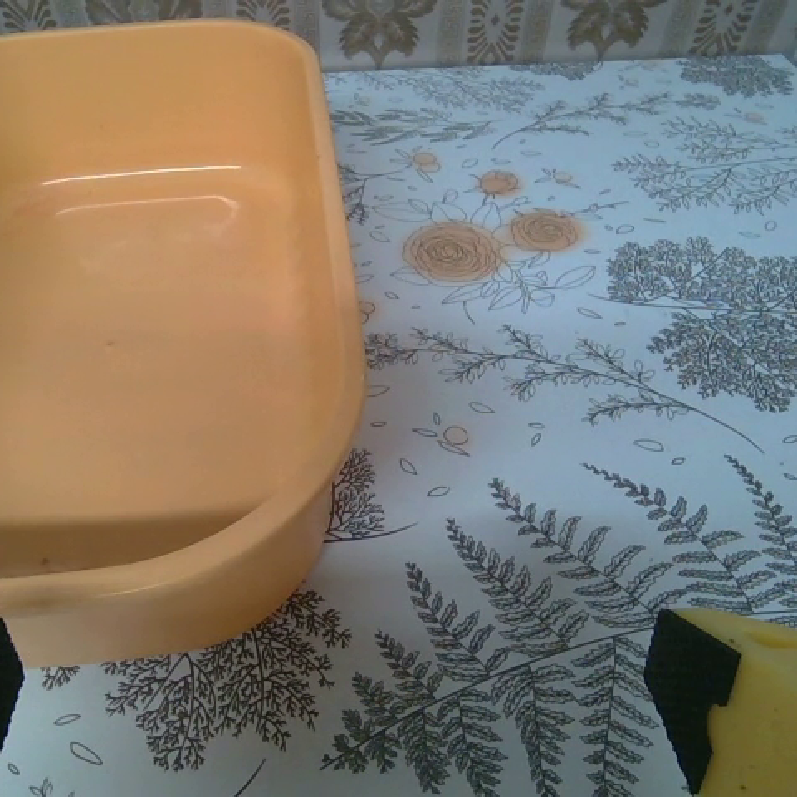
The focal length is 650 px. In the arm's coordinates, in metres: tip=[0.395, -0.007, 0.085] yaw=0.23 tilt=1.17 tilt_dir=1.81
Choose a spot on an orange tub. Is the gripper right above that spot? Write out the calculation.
Orange tub: at (77, 349)
Going straight down, the gripper lands at: (346, 764)
Error right in the image ~ -0.091 m
Error up in the image ~ 0.132 m
Image right, in the arm's axes = (cos(yaw), sin(yaw)) = (cos(0.23), sin(0.23)) = (0.974, 0.228)
Image up, in the arm's axes = (-sin(yaw), cos(yaw)) = (-0.228, 0.974)
Move = error right * image right + error up * image up = -0.091 * (0.974, 0.228) + 0.132 * (-0.228, 0.974) = (-0.119, 0.108) m
Target = tip + move = (0.395, -0.007) + (-0.119, 0.108) = (0.276, 0.101) m
Distance to move = sqrt((-0.119)**2 + 0.108**2) = 0.161 m
Lined up (within 0.02 m)? 0.161 >= 0.02, so no
